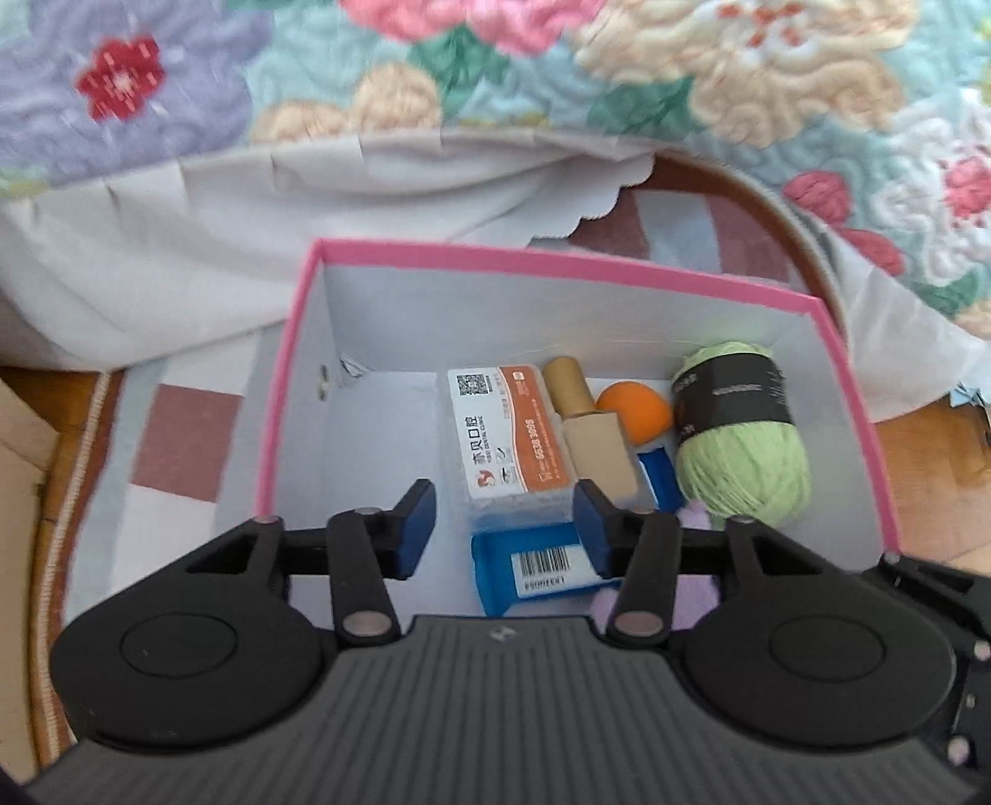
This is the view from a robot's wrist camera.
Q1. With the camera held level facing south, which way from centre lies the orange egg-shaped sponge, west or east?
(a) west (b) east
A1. (a) west

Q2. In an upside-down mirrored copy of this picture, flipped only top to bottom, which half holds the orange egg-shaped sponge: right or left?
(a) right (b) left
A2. (a) right

